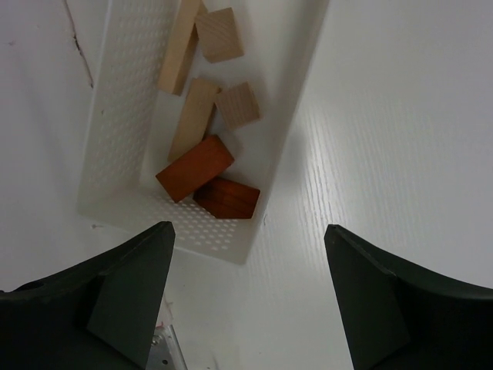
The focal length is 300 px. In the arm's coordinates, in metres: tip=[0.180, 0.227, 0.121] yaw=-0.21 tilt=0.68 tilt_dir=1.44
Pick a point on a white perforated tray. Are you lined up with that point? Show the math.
White perforated tray: at (132, 117)
Going straight down, the gripper lands at: (256, 188)
Error right in the image ~ -0.096 m
Error up in the image ~ 0.061 m
Image right, in the arm's axes = (cos(yaw), sin(yaw)) = (cos(-0.21), sin(-0.21)) = (0.978, -0.208)
Image up, in the arm's axes = (-sin(yaw), cos(yaw)) = (0.208, 0.978)
Move = error right * image right + error up * image up = -0.096 * (0.978, -0.208) + 0.061 * (0.208, 0.978) = (-0.081, 0.080) m
New position = tip + move = (0.180, 0.227) + (-0.081, 0.080) = (0.099, 0.307) m
Length of the move = sqrt((-0.081)**2 + 0.080**2) = 0.114 m
Lined up (within 0.02 m)? 0.114 >= 0.02, so no
